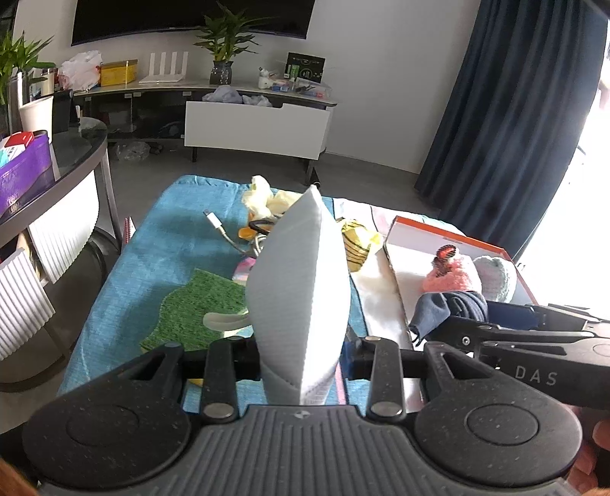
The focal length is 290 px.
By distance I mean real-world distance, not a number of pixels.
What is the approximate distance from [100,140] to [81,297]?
1.489ft

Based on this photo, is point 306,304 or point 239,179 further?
point 239,179

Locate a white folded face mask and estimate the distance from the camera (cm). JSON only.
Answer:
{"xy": [300, 275], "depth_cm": 8.7}

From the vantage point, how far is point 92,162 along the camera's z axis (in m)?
0.388

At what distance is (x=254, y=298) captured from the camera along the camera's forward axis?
0.317 ft

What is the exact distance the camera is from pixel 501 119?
958mm

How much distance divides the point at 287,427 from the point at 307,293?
4.1 cm

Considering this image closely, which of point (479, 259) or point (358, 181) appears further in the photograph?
point (358, 181)

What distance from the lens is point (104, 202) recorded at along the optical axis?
3.246ft

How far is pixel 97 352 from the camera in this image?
0.201 meters

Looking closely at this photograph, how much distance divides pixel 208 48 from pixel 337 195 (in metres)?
0.985

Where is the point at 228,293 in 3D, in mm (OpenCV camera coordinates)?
(-69, 30, 257)

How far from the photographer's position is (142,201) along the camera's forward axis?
3.447 ft

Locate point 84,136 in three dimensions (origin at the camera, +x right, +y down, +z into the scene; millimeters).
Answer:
(-484, -277, 440)

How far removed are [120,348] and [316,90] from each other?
133.4 cm

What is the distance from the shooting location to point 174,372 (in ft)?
0.255

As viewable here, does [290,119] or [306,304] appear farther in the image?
[290,119]

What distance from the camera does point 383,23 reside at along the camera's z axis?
3.584ft
